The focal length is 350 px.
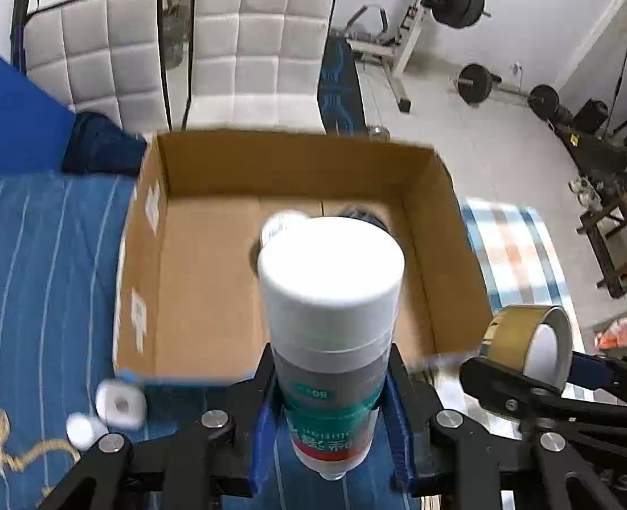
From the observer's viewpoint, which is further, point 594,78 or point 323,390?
point 594,78

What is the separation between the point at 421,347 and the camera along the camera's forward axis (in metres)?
0.395

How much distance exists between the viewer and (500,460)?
0.200 ft

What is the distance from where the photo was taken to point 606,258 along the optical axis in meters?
1.622

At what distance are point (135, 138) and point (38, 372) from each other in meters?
0.698

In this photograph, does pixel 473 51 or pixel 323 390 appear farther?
pixel 473 51

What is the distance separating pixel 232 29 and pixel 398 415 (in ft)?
3.343

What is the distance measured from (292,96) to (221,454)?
43.63 inches

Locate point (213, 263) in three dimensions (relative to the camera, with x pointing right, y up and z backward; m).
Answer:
(-0.116, -0.010, -0.394)

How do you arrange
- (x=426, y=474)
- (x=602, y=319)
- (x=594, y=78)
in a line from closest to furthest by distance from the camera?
(x=426, y=474) < (x=602, y=319) < (x=594, y=78)

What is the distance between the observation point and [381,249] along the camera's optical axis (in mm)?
81

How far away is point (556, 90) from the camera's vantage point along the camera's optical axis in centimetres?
217.7

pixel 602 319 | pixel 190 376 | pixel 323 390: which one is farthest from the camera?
pixel 602 319

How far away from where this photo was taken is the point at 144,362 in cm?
29.9

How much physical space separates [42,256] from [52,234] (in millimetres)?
32

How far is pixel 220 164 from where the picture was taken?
15.52 inches

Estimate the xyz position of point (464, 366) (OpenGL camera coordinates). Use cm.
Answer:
(7.4, -5.4, -15.4)

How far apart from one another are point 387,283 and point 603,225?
2592 mm

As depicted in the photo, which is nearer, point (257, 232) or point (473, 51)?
point (257, 232)

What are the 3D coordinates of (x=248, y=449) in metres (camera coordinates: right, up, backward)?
(-0.015, -0.044, -0.069)

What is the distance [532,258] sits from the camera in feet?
1.671

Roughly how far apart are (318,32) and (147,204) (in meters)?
0.814

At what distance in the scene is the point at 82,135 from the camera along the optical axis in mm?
694
